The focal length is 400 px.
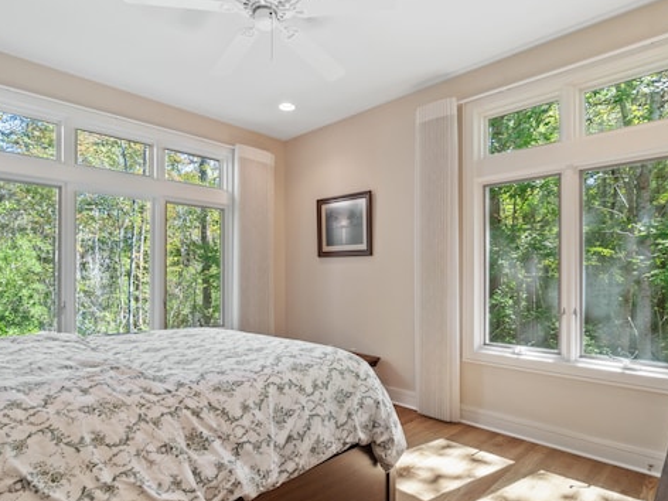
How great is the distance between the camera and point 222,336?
260 centimetres

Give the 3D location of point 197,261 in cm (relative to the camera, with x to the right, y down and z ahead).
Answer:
(-147, 12, 422)

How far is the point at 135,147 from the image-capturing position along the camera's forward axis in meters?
3.80

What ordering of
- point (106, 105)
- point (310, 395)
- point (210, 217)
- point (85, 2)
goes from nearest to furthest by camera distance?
1. point (310, 395)
2. point (85, 2)
3. point (106, 105)
4. point (210, 217)

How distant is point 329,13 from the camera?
7.09 feet

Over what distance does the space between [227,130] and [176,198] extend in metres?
1.01

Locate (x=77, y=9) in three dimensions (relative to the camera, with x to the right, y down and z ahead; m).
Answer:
(-1.65, -1.54, 2.58)

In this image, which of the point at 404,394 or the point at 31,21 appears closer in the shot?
the point at 31,21

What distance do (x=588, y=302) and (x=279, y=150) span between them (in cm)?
366

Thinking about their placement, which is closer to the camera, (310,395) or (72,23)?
(310,395)

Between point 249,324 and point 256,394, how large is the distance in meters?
2.90

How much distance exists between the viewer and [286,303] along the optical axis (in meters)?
4.91

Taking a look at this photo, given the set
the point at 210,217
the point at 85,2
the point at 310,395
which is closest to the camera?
the point at 310,395

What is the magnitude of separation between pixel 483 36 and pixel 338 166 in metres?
1.88

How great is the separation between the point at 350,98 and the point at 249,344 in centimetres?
269

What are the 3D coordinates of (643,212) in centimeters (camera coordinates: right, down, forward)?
(205, -24, 271)

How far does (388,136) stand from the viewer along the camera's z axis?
3.99 metres

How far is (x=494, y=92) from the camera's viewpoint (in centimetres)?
326

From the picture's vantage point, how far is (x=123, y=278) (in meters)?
3.62

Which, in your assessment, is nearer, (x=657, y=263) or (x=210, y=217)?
(x=657, y=263)

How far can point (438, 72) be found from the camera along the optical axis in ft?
11.4

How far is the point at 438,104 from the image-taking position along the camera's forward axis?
350 centimetres

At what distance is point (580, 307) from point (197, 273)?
351 centimetres
